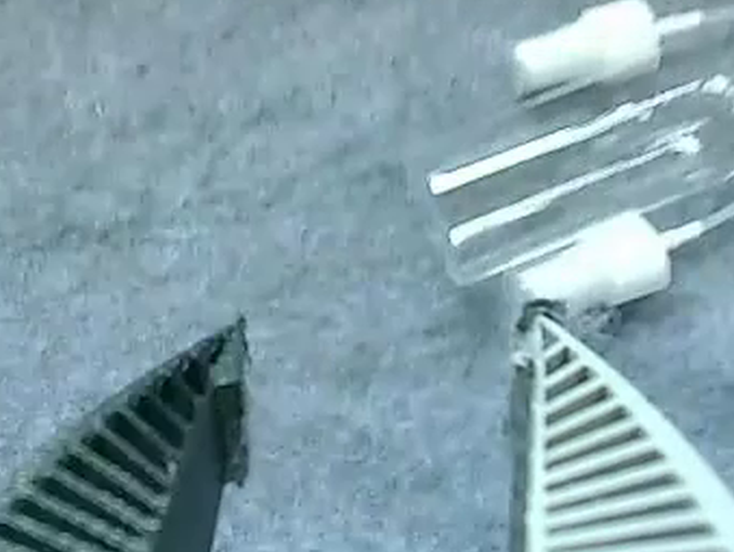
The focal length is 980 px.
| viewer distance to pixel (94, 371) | 292 mm |
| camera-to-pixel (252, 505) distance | 284 mm |
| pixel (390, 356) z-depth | 291 mm |
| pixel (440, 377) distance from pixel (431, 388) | 4 mm |
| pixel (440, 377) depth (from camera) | 289 mm |
